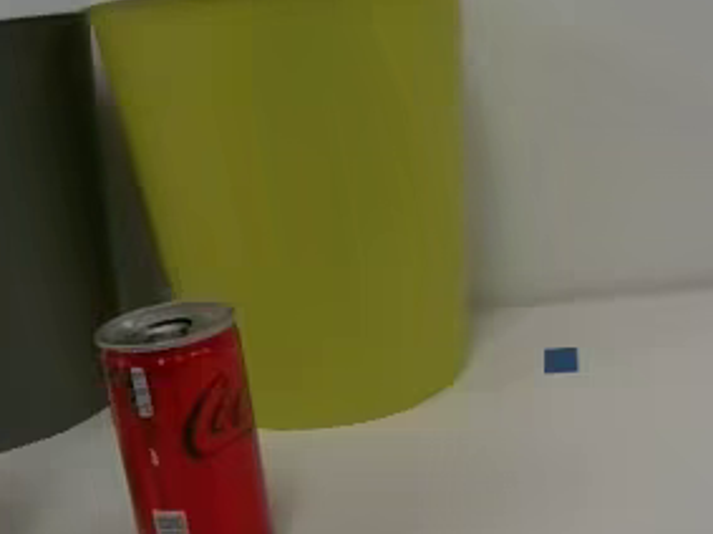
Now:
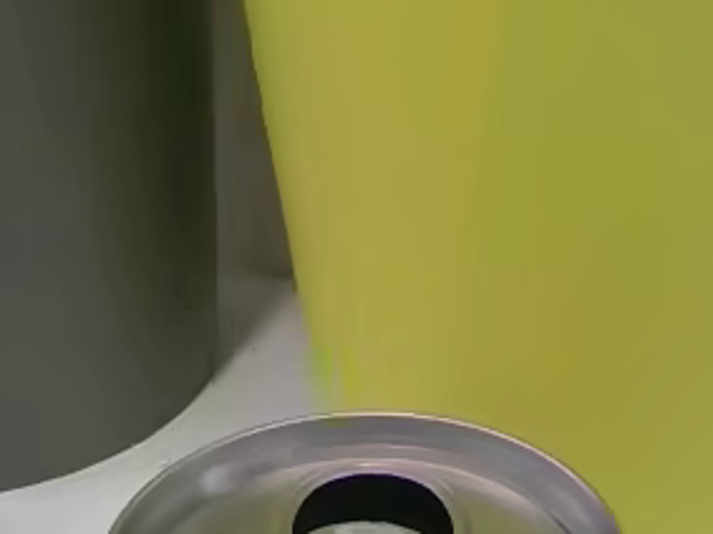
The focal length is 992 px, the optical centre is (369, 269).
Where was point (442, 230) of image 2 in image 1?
[239, 240]
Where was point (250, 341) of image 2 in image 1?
hidden
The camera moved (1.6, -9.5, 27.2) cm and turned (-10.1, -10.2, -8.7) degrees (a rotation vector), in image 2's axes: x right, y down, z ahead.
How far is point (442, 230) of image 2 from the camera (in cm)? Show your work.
In image 1: (239, 240)
Lens distortion: small
With the camera's turn undone = (239, 240) rotated by (10.1, 10.2, 8.7) degrees = (435, 57)
Shift in y = 57 - 230 = -173 px
Pixels from centre = 57 - 269 = -212 px
Depth = (focal length · move down - pixels from centre · move ahead) / shift = (992 · (-9.5) - (-212) · 27.2) / (-173) = (-9424 - (-5766.4)) / (-173) = -3657.6 / (-173) = 21.1 cm
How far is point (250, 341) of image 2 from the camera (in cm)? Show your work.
In image 1: hidden, so can't triangulate
Estimated depth ≈ 39.4 cm
